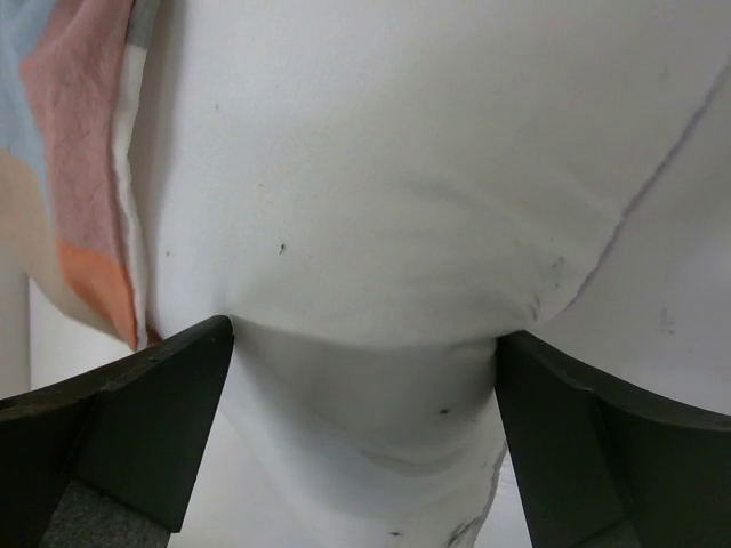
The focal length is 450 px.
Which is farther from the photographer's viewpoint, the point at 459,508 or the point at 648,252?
the point at 648,252

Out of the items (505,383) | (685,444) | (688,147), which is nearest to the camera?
(685,444)

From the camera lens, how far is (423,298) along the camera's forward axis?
132mm

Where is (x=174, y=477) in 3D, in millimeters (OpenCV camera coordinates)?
(-49, 51, 108)

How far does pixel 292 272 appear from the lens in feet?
0.473

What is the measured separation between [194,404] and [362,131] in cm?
9.1

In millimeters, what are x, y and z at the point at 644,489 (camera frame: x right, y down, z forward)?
(38, 31, 63)

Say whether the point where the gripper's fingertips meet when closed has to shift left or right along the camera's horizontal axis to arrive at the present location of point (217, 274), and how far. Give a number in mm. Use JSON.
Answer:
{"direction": "left", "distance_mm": 51}

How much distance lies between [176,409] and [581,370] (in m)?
0.096

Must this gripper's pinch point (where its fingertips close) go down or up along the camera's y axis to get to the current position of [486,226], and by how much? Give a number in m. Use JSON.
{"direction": "up", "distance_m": 0.032}

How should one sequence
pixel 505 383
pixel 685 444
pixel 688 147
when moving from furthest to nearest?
pixel 688 147, pixel 505 383, pixel 685 444

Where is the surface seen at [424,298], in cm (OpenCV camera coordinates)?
(1.4, 0.8, 13.2)

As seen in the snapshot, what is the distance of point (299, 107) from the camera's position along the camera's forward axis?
14.1 cm

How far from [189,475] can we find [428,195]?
101 mm

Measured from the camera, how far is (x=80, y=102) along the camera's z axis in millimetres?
163

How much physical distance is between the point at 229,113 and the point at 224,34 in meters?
0.026

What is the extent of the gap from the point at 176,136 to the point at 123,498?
12.3 cm

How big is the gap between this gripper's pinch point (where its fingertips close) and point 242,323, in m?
0.040

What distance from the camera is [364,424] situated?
0.144m

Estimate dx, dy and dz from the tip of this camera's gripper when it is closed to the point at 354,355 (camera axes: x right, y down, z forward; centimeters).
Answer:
(-0.1, 0.7, -1.2)

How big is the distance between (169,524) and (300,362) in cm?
5.6

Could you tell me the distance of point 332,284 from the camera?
0.455 ft

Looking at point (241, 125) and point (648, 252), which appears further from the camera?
point (648, 252)

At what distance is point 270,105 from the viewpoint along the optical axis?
14.5 centimetres

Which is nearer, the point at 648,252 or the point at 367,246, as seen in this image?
the point at 367,246

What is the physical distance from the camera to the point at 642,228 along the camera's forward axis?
234 millimetres

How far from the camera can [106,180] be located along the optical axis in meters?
0.168
